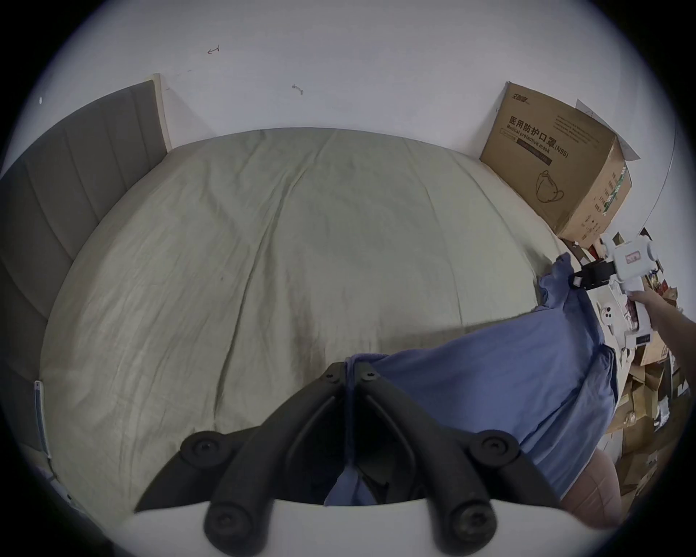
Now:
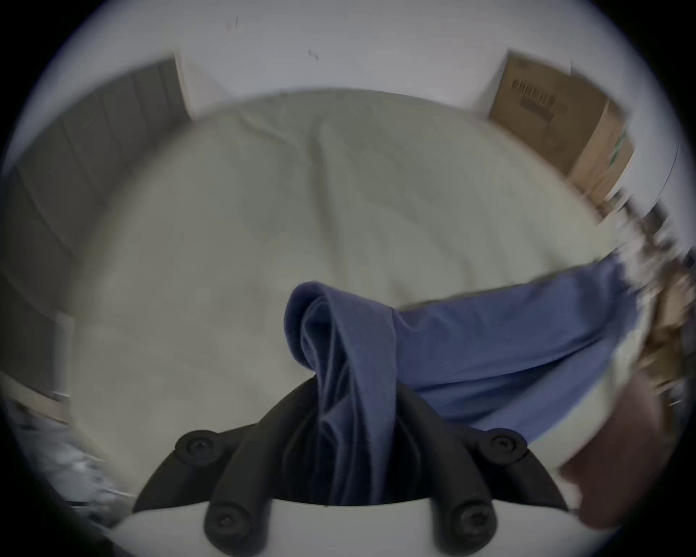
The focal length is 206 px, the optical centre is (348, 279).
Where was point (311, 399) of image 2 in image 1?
on the gripper
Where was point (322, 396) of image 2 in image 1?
on the gripper
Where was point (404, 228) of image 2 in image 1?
hidden
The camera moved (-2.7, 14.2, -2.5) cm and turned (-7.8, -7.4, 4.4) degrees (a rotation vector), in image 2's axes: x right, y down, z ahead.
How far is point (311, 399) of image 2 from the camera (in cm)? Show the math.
Same point in image 1: it moves with the camera, so can't triangulate
Depth by eye ≈ 7.6 cm
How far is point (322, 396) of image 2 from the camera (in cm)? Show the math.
Same point in image 1: it moves with the camera, so can't triangulate
Depth by eye ≈ 7.7 cm
